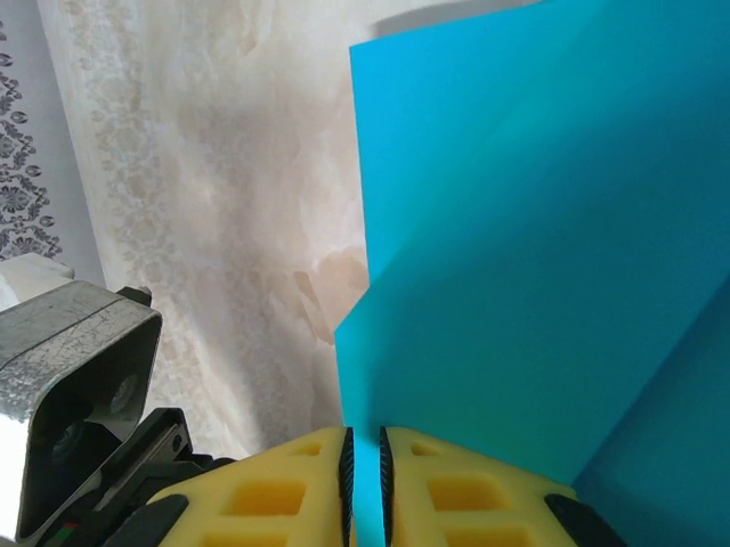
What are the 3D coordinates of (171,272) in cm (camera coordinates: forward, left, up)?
(26.1, 11.3, 0.3)

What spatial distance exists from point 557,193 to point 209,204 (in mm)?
153

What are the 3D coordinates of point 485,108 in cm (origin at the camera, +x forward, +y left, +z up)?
(6.8, -1.8, 2.6)

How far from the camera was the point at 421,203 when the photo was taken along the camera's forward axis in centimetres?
8.3

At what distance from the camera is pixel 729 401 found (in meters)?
0.05

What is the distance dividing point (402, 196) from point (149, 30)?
0.17m

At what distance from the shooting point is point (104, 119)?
0.32 meters

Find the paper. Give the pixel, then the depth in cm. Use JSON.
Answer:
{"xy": [525, 251], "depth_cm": 6.6}

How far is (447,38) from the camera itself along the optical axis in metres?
0.07

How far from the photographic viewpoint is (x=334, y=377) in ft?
0.43

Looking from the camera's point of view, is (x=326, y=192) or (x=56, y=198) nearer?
(x=326, y=192)

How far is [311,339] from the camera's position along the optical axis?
0.451 ft

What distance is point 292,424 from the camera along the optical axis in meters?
0.17

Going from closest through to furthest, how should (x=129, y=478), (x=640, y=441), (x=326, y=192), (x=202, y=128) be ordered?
(x=640, y=441) → (x=326, y=192) → (x=129, y=478) → (x=202, y=128)

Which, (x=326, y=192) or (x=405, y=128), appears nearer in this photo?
(x=405, y=128)

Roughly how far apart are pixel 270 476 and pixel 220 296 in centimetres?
14.0

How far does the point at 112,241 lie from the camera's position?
16.52 inches

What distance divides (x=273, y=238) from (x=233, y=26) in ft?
0.21
